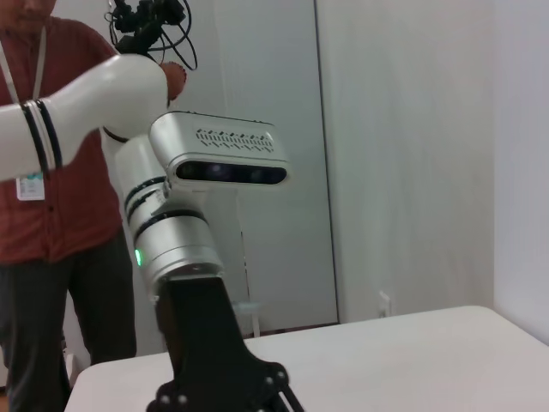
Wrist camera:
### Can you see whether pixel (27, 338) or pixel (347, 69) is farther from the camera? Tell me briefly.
The farther one is pixel (347, 69).

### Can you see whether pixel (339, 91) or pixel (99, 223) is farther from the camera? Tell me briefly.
The farther one is pixel (339, 91).

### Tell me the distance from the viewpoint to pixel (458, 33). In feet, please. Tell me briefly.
Close to 3.8 feet.

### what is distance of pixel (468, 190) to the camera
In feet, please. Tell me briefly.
The depth is 3.8 feet.

